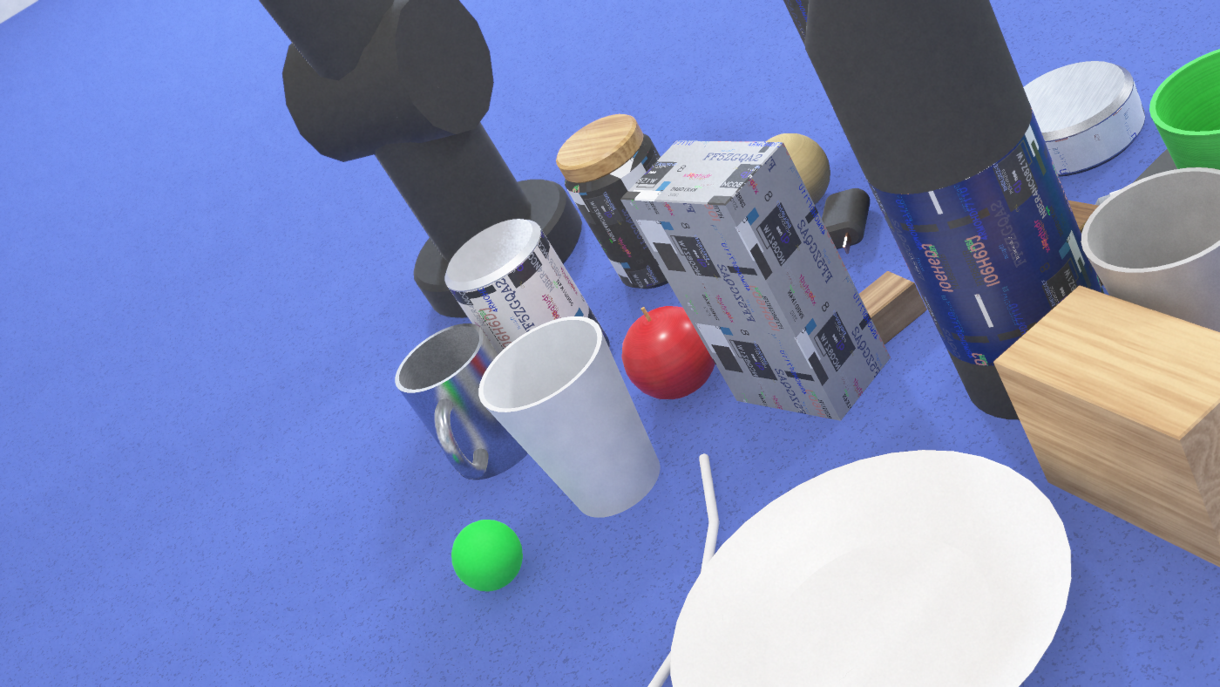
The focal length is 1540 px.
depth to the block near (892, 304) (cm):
92.9
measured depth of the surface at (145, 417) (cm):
137.2
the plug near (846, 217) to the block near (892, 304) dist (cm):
12.0
